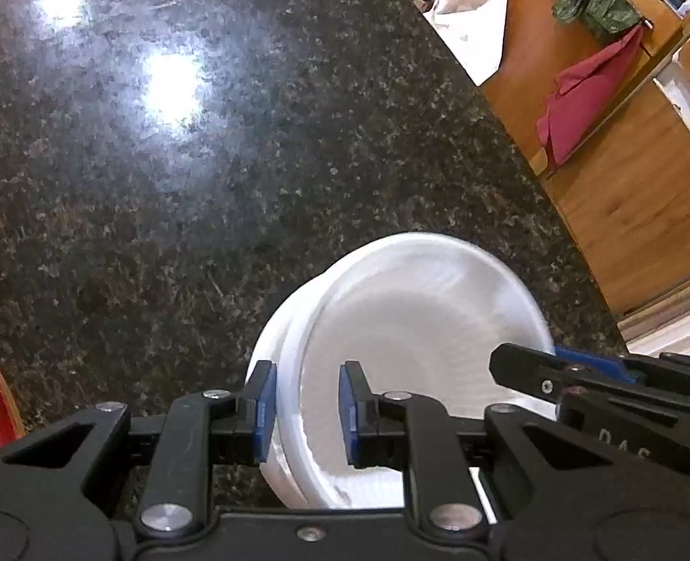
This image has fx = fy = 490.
<question>Would you say the spot at x=499, y=452 or the spot at x=436, y=190 is farther from the camera?</question>
<answer>The spot at x=436, y=190 is further away.</answer>
<question>the black granite counter at x=178, y=92 vs the spot at x=364, y=310, which is further away</question>
<answer>The black granite counter at x=178, y=92, it's more distant.</answer>
<question>What is the depth value of the spot at x=159, y=237?</question>
<answer>About 26.9 cm from the camera.</answer>
